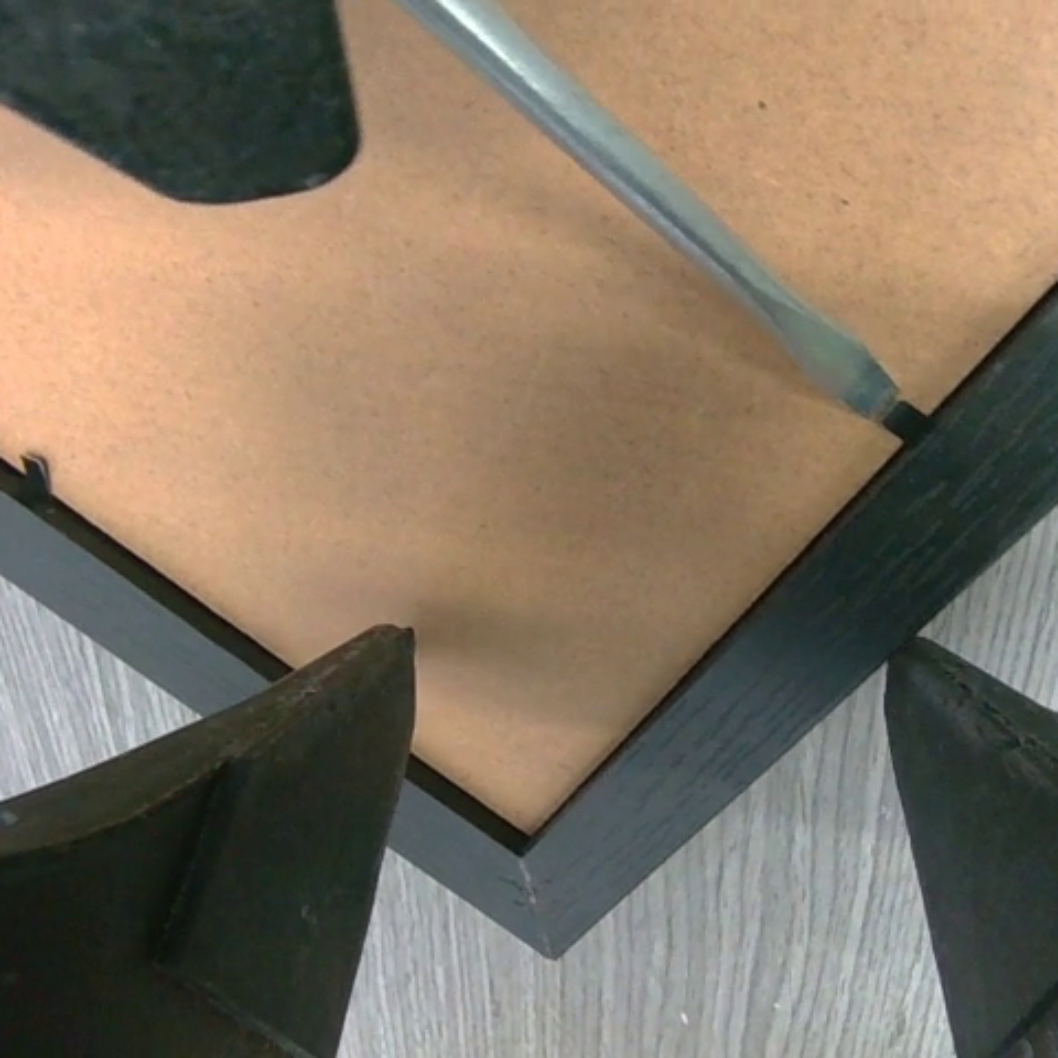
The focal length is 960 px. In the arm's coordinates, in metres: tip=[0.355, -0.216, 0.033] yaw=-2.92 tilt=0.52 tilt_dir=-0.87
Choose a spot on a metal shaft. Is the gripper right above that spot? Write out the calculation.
Metal shaft: at (576, 126)
Spot straight below the gripper: (647, 649)
Gap right in the picture ≈ -0.005 m
Gap up in the picture ≈ 0.075 m
Picture right, in the arm's axes = (cos(yaw), sin(yaw)) = (cos(-2.92), sin(-2.92)) = (-0.976, -0.220)
Picture up, in the arm's axes = (-sin(yaw), cos(yaw)) = (0.220, -0.976)
Move = gap right · picture right + gap up · picture up = -0.005 · (-0.976, -0.220) + 0.075 · (0.220, -0.976) = (0.021, -0.072) m
Goal = tip + move = (0.355, -0.216) + (0.021, -0.072) = (0.376, -0.288) m
Distance to move = √(0.021² + (-0.072)²) = 0.075 m
Lined up (within 0.02 m)? 0.075 ≥ 0.02, so no
